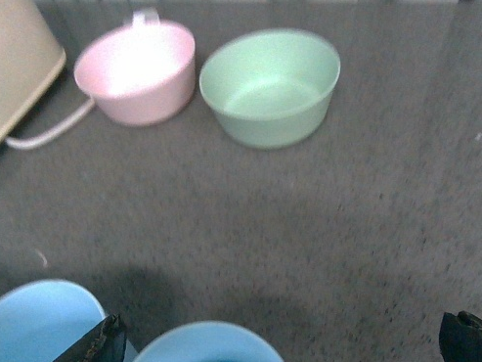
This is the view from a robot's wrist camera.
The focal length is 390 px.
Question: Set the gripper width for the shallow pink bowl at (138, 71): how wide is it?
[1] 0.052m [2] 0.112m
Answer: [2]

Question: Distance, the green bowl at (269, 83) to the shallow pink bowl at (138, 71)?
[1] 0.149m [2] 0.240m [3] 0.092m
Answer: [1]

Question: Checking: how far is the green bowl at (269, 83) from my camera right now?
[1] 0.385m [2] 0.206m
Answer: [1]

